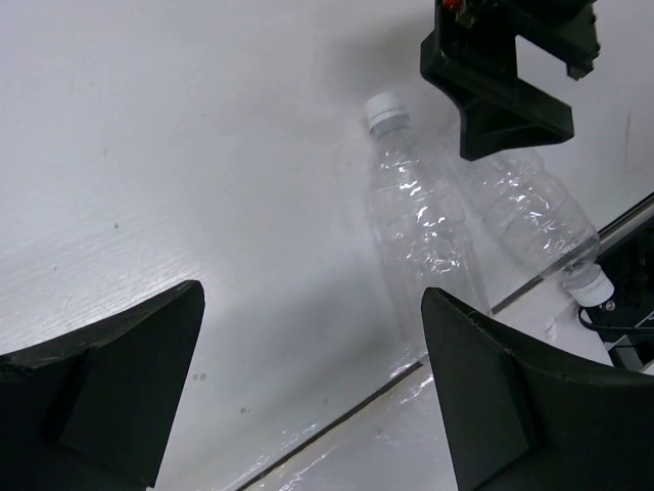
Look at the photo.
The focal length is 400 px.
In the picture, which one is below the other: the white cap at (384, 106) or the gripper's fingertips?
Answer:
the gripper's fingertips
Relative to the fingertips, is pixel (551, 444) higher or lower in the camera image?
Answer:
lower
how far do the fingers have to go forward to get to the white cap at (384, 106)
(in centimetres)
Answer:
19.9 centimetres
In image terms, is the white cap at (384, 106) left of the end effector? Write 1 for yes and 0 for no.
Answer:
0
